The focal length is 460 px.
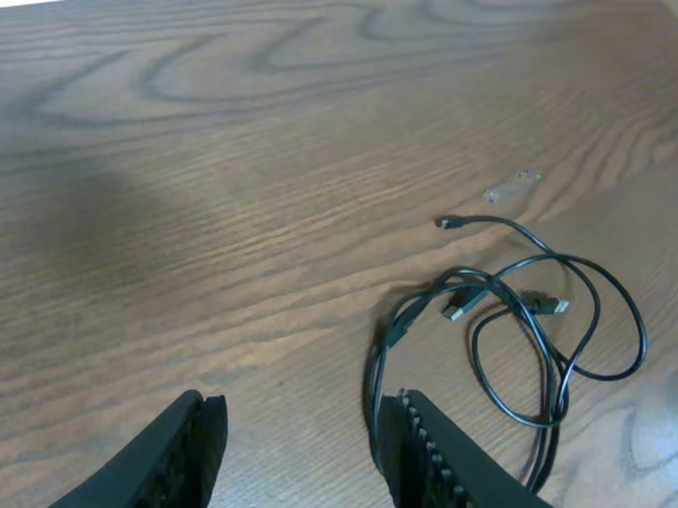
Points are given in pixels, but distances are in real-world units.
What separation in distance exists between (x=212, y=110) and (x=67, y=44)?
0.419ft

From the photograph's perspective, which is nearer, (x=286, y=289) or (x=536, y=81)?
(x=286, y=289)

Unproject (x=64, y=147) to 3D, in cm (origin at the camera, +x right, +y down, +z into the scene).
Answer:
(-20.4, -7.9, 32.4)

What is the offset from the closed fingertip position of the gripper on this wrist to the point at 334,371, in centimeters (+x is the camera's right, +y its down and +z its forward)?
(0.4, 5.2, 23.9)

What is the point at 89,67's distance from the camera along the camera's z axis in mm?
355

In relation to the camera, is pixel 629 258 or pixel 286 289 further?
pixel 629 258

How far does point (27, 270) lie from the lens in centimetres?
28.5

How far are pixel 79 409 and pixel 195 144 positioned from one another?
212mm

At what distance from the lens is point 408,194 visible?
42.0 centimetres

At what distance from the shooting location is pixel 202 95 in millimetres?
383

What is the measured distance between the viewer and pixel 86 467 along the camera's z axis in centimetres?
25.8

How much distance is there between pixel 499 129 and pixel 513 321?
0.210 meters

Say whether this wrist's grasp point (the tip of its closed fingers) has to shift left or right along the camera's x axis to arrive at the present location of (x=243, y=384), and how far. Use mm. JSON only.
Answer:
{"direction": "left", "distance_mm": 57}

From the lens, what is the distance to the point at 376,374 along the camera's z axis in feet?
1.123

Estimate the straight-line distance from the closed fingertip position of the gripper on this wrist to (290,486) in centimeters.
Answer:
23.3

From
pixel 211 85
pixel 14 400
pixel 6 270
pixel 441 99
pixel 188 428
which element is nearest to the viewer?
pixel 188 428

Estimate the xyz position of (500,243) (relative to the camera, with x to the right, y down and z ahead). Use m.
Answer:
(0.148, -0.010, 0.436)

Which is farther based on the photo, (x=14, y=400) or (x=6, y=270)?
(x=6, y=270)

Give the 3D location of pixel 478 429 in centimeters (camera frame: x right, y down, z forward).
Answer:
(10.5, 13.4, 35.8)

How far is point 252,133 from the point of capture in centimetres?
38.6

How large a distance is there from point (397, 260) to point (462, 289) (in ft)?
0.203

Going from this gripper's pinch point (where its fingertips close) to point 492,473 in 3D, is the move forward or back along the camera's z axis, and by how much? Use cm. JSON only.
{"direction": "back", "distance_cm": 3.1}

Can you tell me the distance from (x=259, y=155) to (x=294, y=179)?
36mm

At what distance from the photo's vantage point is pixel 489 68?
53.0cm

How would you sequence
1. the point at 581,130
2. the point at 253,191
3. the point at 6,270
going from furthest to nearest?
the point at 581,130, the point at 253,191, the point at 6,270

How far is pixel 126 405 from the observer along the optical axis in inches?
10.92

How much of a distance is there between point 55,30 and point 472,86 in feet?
1.329
